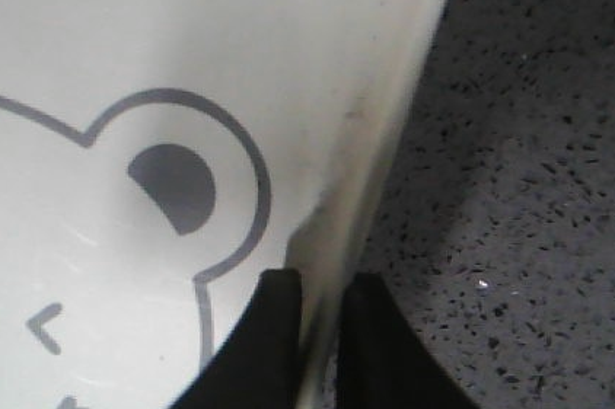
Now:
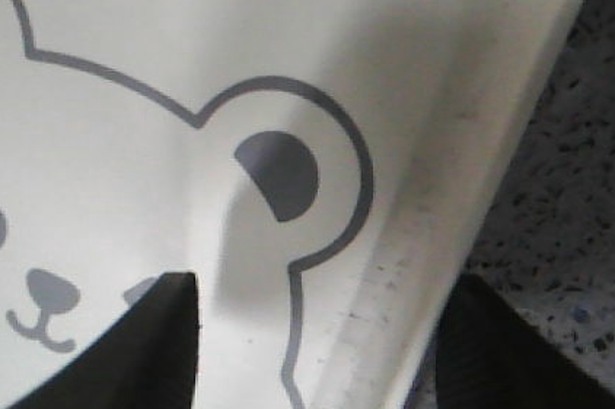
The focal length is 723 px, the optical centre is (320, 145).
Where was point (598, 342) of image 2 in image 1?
[496, 310]
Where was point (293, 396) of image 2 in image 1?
hidden
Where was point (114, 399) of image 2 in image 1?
on the gripper
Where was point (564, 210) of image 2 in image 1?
[466, 211]
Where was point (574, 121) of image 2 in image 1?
[469, 147]
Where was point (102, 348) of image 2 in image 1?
on the gripper
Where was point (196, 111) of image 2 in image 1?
moved
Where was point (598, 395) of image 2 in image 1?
on the gripper
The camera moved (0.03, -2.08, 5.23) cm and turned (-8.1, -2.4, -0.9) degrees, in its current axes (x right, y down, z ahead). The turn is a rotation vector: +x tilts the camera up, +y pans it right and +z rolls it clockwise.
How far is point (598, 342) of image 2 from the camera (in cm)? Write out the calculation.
In image 1: (496, 310)
Lens distortion: small
With the camera's turn undone = (496, 310) rotated by (8.1, 2.4, 0.9) degrees = (522, 209)
Disparity in y = 209 - 342 = -133 px
Pixels from centre = 209 - 145 = 64 px
Depth = (focal length · move down - pixels from centre · move ahead) / disparity = (723 · (-2.08) - 64 · 5.23) / (-133) = (-1503.84 - 334.72) / (-133) = -1838.56 / (-133) = 13.8 cm
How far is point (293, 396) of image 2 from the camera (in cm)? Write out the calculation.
In image 1: hidden, so can't triangulate
Estimated depth ≈ 14.5 cm
